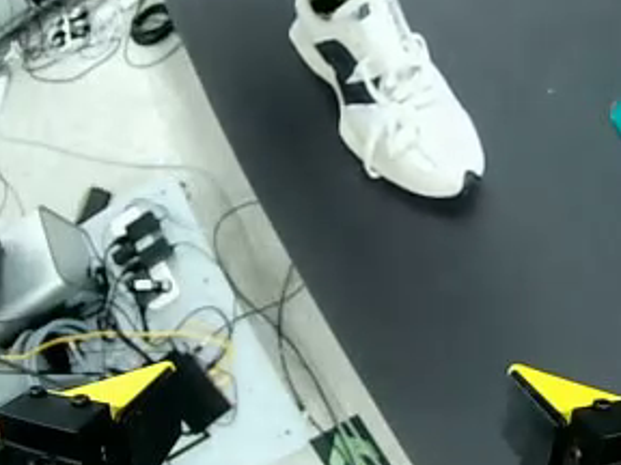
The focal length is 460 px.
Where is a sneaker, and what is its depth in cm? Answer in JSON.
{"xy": [395, 93], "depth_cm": 41.2}
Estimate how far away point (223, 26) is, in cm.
53.4
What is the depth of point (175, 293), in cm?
107.0
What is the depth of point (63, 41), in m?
1.455
